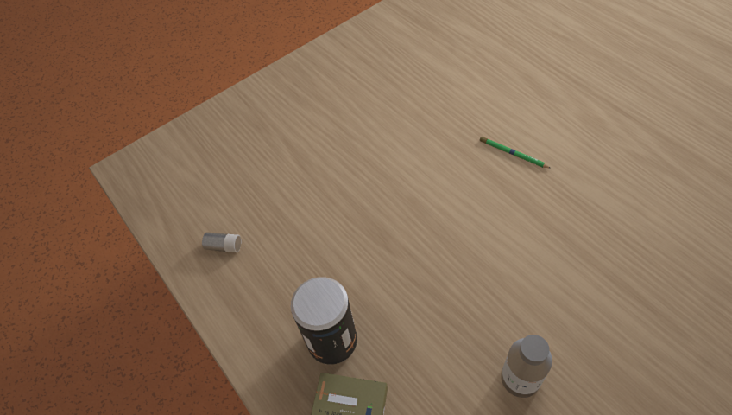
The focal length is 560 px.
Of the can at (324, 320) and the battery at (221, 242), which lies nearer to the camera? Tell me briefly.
Going with the can.
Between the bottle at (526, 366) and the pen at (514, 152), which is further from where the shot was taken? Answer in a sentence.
That would be the pen.
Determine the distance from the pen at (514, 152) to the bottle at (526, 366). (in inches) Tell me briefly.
14.9 inches
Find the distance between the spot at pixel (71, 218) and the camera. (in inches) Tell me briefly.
About 65.8 inches from the camera.
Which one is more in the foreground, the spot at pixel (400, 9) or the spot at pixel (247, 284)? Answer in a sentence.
The spot at pixel (247, 284) is nearer.
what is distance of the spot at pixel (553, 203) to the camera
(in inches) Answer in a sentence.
Its depth is about 32.4 inches.
